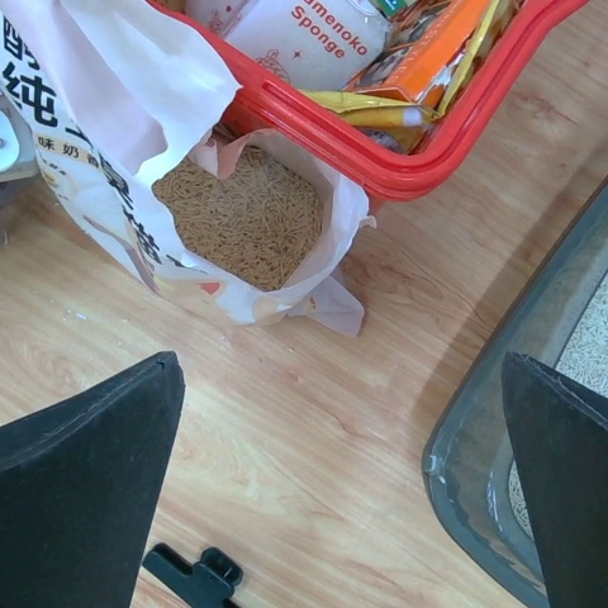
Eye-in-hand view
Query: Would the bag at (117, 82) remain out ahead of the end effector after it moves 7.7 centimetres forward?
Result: yes
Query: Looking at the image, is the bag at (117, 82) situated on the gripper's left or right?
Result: left
